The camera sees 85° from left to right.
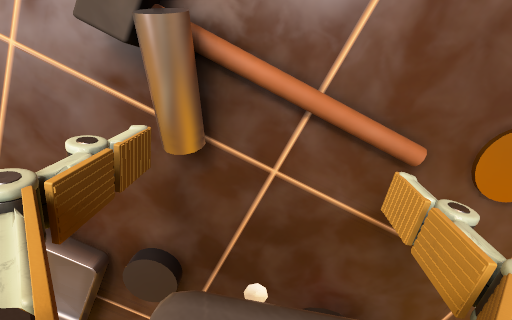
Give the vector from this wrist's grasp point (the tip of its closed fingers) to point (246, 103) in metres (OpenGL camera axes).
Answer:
(-0.018, 0.055, -0.032)

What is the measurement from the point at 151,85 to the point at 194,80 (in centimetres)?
3.0

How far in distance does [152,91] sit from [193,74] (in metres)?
0.032

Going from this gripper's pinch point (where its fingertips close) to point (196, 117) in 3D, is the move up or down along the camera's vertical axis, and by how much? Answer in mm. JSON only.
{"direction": "up", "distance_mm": 39}

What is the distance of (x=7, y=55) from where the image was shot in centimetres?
23.8

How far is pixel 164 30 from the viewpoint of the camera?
17.2 centimetres

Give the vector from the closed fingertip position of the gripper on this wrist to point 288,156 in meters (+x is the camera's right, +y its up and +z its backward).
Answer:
(0.020, 0.010, -0.047)

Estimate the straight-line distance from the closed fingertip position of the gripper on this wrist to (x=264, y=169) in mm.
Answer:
54

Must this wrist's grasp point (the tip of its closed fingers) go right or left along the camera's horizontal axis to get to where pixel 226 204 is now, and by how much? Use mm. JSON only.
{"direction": "left", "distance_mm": 39}

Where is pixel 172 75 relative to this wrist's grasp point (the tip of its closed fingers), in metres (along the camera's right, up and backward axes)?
(-0.066, 0.063, 0.018)

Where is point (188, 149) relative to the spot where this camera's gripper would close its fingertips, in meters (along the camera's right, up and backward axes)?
(-0.063, 0.015, -0.016)

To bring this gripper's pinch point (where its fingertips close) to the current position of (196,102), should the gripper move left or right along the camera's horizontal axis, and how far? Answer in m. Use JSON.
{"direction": "left", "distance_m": 0.054}

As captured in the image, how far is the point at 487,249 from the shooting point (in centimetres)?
12.5

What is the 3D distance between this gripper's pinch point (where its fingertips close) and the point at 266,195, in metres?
0.070

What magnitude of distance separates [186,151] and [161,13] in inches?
3.84

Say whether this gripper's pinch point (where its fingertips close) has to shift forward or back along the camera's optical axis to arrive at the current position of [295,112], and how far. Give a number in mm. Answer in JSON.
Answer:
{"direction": "forward", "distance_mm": 32}

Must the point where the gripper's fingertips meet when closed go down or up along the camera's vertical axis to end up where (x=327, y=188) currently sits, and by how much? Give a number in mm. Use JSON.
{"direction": "down", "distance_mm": 20}

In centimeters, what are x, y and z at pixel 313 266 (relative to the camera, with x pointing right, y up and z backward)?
(6.1, -11.4, -29.6)

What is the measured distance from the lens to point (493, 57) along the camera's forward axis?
210 millimetres

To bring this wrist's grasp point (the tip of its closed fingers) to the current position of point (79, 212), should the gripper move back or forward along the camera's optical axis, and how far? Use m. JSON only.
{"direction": "back", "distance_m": 0.071}
